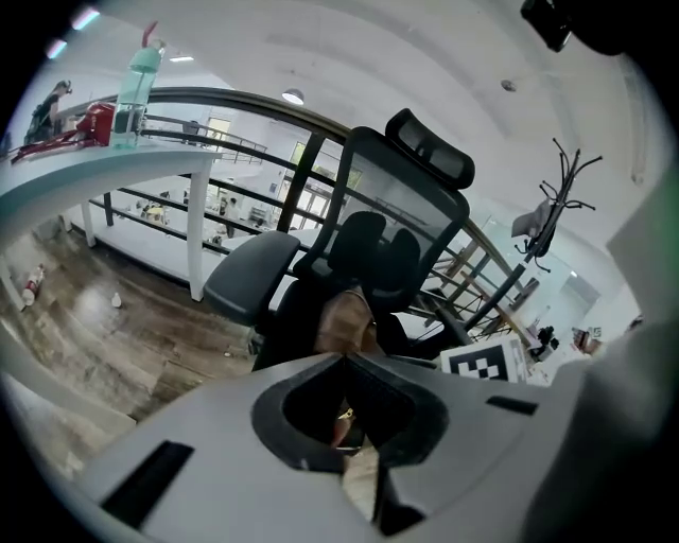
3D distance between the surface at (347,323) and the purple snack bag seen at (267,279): Can't see any purple snack bag
